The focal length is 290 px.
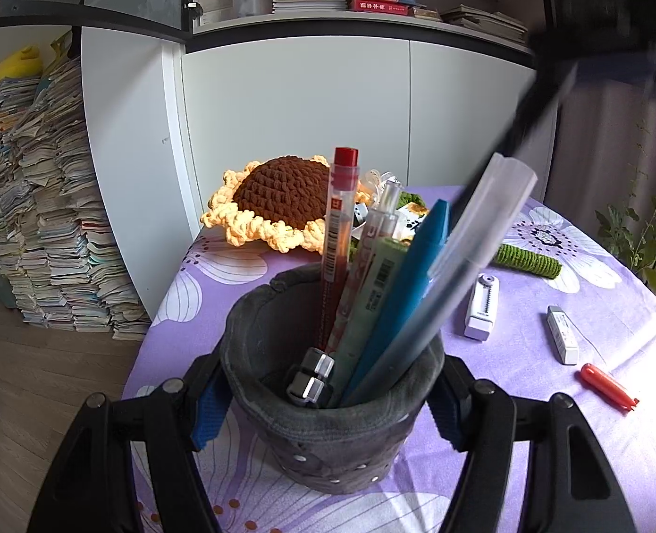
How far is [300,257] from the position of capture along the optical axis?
0.304 metres

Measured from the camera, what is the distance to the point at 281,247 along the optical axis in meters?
0.254

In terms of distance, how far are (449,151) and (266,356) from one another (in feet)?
2.345

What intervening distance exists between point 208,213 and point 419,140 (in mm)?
542

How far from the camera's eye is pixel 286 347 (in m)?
0.115

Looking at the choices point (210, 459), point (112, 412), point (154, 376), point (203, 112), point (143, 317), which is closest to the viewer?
point (112, 412)

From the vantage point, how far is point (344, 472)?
83mm

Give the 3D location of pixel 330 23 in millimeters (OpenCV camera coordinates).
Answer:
(2, -531, 470)

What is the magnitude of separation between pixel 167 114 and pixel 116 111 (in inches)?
5.33

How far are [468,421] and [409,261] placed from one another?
51 mm

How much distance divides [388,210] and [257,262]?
228 mm

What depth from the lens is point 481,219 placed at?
0.205 ft

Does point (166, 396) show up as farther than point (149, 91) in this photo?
No

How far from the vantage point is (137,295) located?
774 millimetres

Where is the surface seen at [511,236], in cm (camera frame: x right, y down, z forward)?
(24.0, -3.7, 32.3)

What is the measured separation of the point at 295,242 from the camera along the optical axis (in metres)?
0.270

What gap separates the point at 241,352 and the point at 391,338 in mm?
46

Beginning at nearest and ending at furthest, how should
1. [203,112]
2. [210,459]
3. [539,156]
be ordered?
[210,459]
[203,112]
[539,156]

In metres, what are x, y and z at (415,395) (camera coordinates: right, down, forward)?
(0.024, 0.036, 0.072)

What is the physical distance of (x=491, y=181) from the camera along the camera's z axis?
0.059 metres

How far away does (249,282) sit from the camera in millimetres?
271

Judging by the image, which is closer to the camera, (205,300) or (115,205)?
(205,300)

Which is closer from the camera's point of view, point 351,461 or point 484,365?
point 351,461
